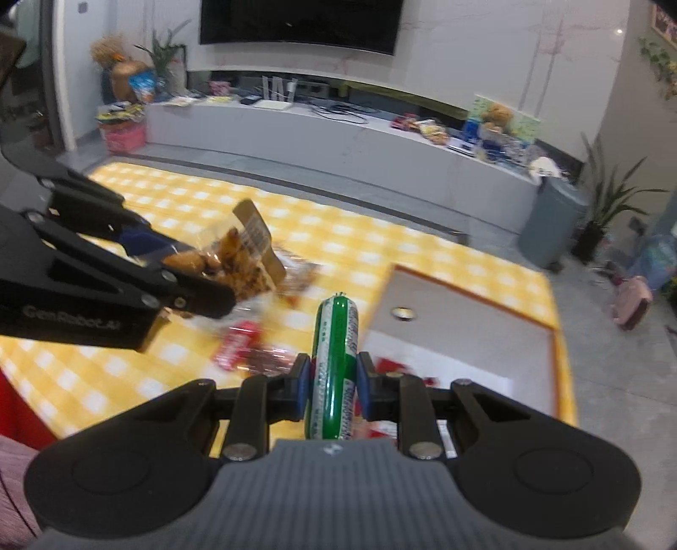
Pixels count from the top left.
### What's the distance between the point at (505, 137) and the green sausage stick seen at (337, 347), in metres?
approx. 1.632 metres

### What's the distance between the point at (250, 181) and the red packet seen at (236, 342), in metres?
approx. 1.340 metres

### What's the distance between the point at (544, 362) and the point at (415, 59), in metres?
approx. 1.597 metres

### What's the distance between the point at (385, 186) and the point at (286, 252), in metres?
approx. 1.270 metres

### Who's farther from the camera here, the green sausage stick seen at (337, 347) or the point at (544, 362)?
the point at (544, 362)

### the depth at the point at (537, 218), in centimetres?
approx. 124.5 centimetres

